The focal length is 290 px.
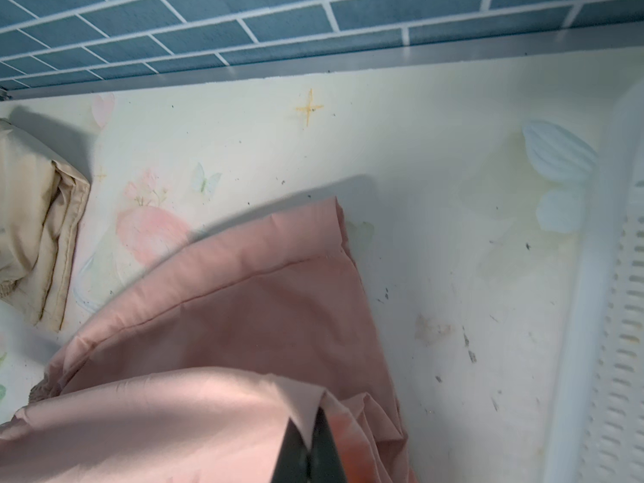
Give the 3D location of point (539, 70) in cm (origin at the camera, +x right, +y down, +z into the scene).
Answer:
(17.1, -12.6, 24.9)

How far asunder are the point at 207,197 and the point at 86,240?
0.23 m

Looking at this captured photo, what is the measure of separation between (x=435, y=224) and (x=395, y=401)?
0.15 meters

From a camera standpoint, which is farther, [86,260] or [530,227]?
[86,260]

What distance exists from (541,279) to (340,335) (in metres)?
0.16

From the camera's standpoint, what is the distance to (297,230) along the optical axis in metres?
0.28

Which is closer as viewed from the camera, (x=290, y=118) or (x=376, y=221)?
(x=376, y=221)

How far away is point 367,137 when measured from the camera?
289mm

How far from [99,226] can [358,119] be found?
384 millimetres

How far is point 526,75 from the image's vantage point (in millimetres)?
251

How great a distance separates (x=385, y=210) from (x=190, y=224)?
0.23 m

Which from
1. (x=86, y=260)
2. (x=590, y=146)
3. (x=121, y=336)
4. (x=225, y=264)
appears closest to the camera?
(x=590, y=146)

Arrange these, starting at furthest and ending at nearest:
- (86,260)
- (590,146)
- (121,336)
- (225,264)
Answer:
1. (86,260)
2. (121,336)
3. (225,264)
4. (590,146)

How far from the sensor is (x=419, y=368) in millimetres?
255

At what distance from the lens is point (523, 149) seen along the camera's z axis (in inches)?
9.75

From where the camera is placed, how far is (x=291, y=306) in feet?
0.91

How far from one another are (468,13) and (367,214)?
0.17m

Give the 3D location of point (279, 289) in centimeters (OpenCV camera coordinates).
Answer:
(-4.2, 4.5, 28.4)

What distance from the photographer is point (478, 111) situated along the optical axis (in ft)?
0.85

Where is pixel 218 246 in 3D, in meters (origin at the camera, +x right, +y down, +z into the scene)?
(-0.111, 0.006, 0.302)

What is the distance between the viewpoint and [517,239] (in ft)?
0.80

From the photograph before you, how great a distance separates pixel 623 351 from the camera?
0.22 m

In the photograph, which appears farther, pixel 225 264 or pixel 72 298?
pixel 72 298
